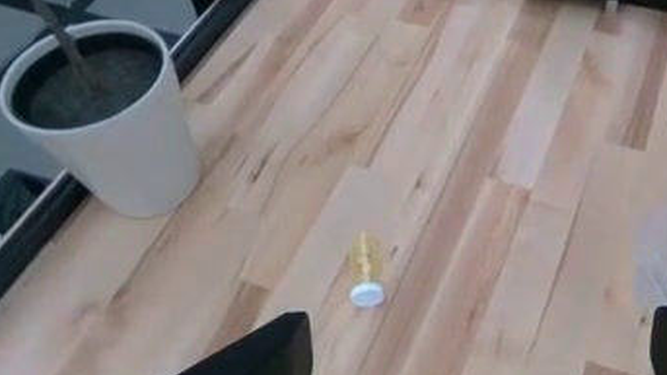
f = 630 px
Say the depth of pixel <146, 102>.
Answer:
Looks like 51.9 cm.
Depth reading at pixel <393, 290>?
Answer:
That's 53.2 cm.
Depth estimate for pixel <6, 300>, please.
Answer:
The camera is 59.2 cm from pixel <6, 300>.
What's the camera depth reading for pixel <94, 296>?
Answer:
The depth is 58.0 cm.
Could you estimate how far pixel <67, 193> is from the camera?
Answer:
It's roughly 63.9 cm from the lens.
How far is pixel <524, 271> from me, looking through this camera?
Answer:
52.1 cm.
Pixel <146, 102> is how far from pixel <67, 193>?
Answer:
Around 17.7 cm.
